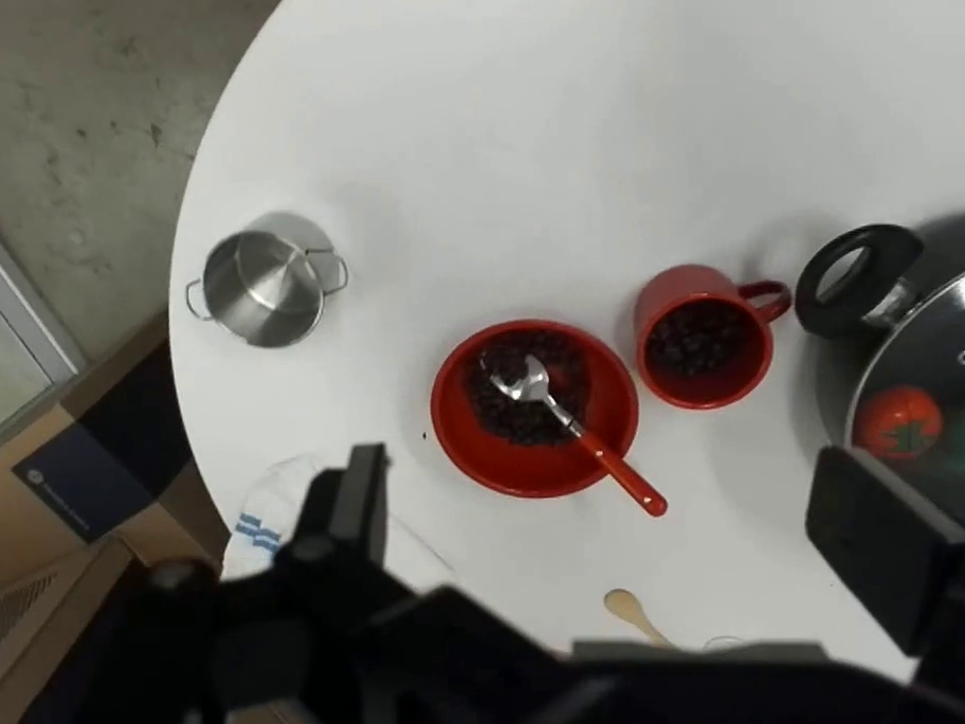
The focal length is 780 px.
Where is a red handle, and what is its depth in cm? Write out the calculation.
Position in the image: (630, 480)
Edge pixels: (582, 432), (664, 513)
Size in the image = sqrt((664 - 582)^2 + (513 - 432)^2) = 115 px
Actual size ≈ 8.8 cm
Depth = focal length * actual size / size in the image = 780 * 8.8 / 115 = 59.7 cm
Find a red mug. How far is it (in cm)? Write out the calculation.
Position in the image: (690, 284)
Edge pixels: (634, 323), (772, 353)
Size in the image = sqrt((772 - 634)^2 + (353 - 323)^2) = 141 px
Actual size ≈ 9.5 cm
Depth = focal length * actual size / size in the image = 780 * 9.5 / 141 = 52.6 cm
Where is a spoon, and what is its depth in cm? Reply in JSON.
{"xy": [526, 390], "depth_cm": 64.9}
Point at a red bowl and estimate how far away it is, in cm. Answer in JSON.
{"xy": [526, 472], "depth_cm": 66.3}
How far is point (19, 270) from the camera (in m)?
1.64
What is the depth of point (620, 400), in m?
0.62
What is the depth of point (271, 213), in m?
0.62
